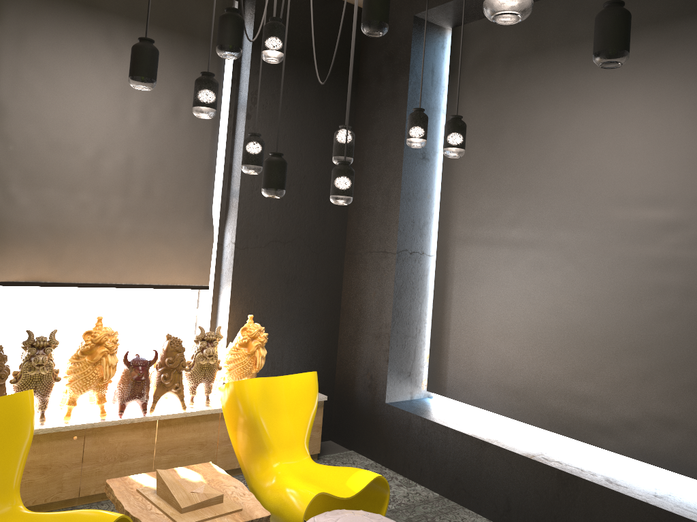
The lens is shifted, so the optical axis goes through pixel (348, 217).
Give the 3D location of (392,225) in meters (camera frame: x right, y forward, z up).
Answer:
(0.36, 4.98, -0.07)

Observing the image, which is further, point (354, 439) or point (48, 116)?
point (354, 439)

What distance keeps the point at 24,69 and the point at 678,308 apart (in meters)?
4.43

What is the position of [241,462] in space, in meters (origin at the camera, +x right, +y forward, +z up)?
(-0.66, 3.70, -1.51)

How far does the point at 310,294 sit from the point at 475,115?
2061 mm

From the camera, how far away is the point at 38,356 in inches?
138

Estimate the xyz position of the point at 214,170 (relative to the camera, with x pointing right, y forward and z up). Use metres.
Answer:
(-1.10, 4.93, 0.38)

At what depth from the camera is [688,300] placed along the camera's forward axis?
11.6 ft

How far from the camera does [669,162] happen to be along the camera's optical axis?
12.1 feet

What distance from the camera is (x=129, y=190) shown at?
448 cm

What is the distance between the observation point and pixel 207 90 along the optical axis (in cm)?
306

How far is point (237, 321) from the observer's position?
4.80 metres

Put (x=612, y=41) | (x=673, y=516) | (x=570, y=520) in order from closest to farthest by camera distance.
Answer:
(x=612, y=41)
(x=673, y=516)
(x=570, y=520)

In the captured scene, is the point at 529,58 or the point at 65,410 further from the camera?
the point at 529,58

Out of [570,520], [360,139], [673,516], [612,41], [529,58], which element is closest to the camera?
[612,41]

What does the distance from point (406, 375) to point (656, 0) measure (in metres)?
3.29

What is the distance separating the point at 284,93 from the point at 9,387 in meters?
3.02

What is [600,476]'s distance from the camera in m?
3.55

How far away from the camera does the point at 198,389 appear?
462 cm

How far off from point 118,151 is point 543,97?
3154mm

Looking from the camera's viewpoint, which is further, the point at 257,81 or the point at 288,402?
the point at 257,81

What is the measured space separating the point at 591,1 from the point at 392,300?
2.66 meters

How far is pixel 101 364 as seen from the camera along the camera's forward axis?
3.69 m
